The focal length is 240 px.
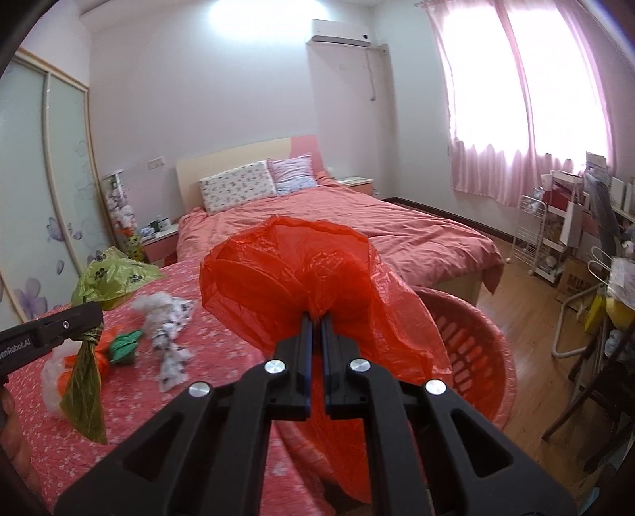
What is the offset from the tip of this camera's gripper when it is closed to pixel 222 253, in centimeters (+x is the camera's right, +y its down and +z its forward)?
(-5.3, -4.0, 0.0)

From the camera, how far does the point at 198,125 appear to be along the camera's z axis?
1.926m

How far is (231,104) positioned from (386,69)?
6.650 feet

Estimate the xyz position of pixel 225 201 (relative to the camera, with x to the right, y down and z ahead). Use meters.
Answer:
(-0.801, -0.523, 2.022)

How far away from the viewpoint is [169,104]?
5.572ft

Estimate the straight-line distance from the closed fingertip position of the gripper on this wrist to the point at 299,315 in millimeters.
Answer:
18

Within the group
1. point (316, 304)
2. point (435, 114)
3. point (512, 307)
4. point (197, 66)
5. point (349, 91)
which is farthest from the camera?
point (349, 91)

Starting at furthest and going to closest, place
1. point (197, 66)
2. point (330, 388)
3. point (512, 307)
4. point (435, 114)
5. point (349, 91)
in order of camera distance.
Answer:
point (349, 91) > point (435, 114) > point (197, 66) > point (512, 307) > point (330, 388)

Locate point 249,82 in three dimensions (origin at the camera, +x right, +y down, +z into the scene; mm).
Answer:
(-680, -1812, 1948)

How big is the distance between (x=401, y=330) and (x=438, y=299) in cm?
24.0

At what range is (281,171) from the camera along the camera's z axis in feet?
7.412

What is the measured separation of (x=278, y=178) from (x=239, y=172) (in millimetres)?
375

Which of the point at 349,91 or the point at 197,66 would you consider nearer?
the point at 197,66

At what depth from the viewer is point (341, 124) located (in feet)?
8.310

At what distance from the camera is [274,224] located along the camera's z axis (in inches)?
5.64

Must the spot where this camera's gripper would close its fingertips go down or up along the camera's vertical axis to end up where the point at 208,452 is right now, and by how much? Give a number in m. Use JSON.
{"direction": "down", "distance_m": 0.018}

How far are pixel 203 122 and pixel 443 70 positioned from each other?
8.139 ft

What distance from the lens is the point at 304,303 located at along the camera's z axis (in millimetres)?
116

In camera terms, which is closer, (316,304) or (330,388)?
(330,388)

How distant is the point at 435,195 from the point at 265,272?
2897 mm

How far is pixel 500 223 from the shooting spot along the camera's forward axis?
184.3 cm

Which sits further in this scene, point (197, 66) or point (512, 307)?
point (197, 66)

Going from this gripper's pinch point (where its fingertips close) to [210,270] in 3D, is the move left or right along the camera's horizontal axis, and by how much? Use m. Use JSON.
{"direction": "left", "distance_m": 0.059}

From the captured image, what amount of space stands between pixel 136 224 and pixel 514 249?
11.725 feet

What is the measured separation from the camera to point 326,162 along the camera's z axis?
2.648 meters

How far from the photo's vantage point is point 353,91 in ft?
7.914

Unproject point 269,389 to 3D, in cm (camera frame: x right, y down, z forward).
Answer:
(-1.5, 4.1, 6.8)
